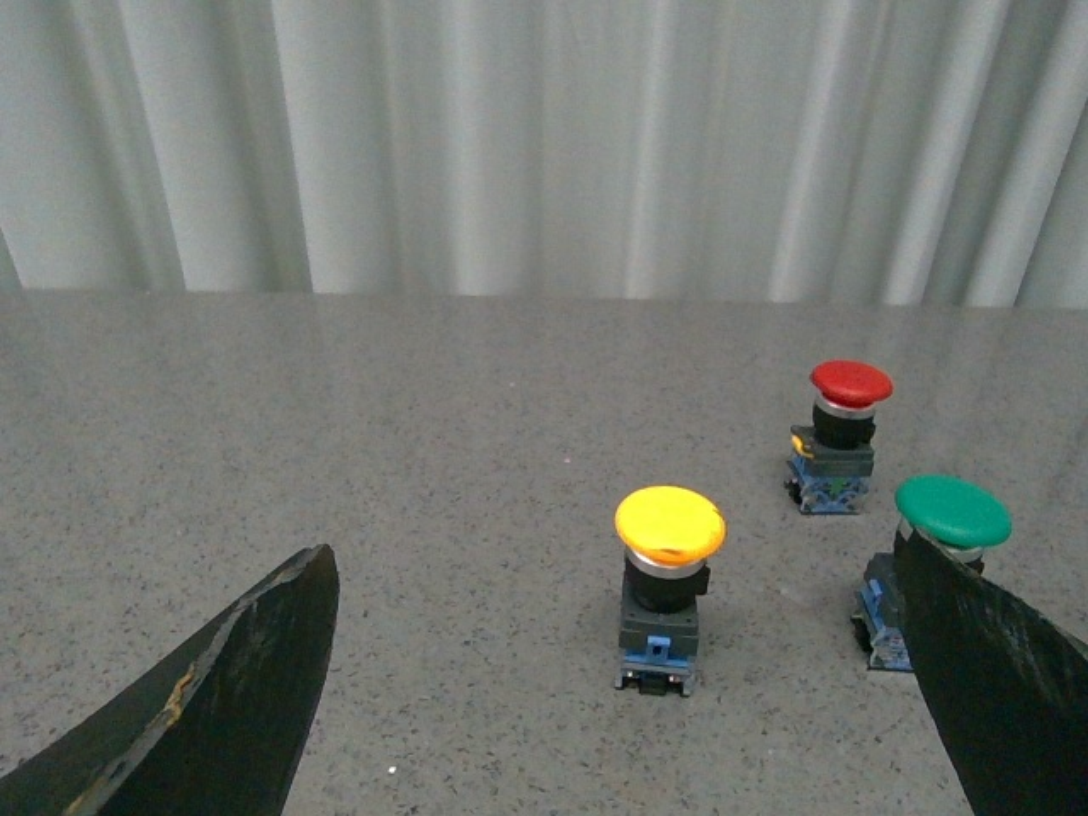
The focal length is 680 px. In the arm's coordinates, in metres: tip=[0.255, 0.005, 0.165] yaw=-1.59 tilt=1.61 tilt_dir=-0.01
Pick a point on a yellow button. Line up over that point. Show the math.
Yellow button: at (667, 580)
Where the gripper would land: below the picture
Gap right in the picture ≈ 0.035 m
Gap up in the picture ≈ 0.103 m
Picture right, in the arm's axes = (cos(yaw), sin(yaw)) = (cos(-1.59), sin(-1.59)) = (-0.019, -1.000)
Picture up, in the arm's axes = (-sin(yaw), cos(yaw)) = (1.000, -0.019)
Move = gap right * picture right + gap up * picture up = 0.035 * (-0.019, -1.000) + 0.103 * (1.000, -0.019) = (0.102, -0.037) m
Target = tip + move = (0.255, 0.005) + (0.102, -0.037) = (0.357, -0.032) m
Distance to move = sqrt(0.102^2 + (-0.037)^2) = 0.109 m
Lined up already (within 0.02 m)? 0.109 >= 0.02, so no
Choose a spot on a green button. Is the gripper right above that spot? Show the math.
Green button: at (954, 510)
Where the gripper would land: below the picture
Gap right in the picture ≈ 0.142 m
Gap up in the picture ≈ 0.122 m
Picture right, in the arm's axes = (cos(yaw), sin(yaw)) = (cos(-1.59), sin(-1.59)) = (-0.019, -1.000)
Picture up, in the arm's axes = (-sin(yaw), cos(yaw)) = (1.000, -0.019)
Move = gap right * picture right + gap up * picture up = 0.142 * (-0.019, -1.000) + 0.122 * (1.000, -0.019) = (0.119, -0.144) m
Target = tip + move = (0.255, 0.005) + (0.119, -0.144) = (0.374, -0.139) m
Distance to move = sqrt(0.119^2 + (-0.144)^2) = 0.187 m
Lined up (within 0.02 m)? 0.187 >= 0.02, so no
